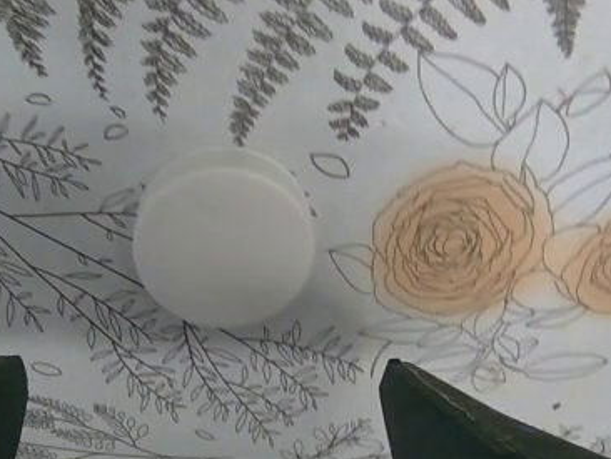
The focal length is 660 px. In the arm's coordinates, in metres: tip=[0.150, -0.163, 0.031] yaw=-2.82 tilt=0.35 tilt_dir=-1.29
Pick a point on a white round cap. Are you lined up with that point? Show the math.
White round cap: at (224, 234)
Spot straight below the gripper: (202, 333)
Gap right in the picture ≈ 0.005 m
Gap up in the picture ≈ 0.033 m
Picture right, in the arm's axes = (cos(yaw), sin(yaw)) = (cos(-2.82), sin(-2.82)) = (-0.949, -0.316)
Picture up, in the arm's axes = (-sin(yaw), cos(yaw)) = (0.316, -0.949)
Move = gap right × picture right + gap up × picture up = 0.005 × (-0.949, -0.316) + 0.033 × (0.316, -0.949) = (0.006, -0.033) m
Target = tip + move = (0.150, -0.163) + (0.006, -0.033) = (0.156, -0.196) m
Length of the move = √(0.006² + (-0.033)²) = 0.034 m
Lined up (within 0.02 m)? 0.034 ≥ 0.02, so no
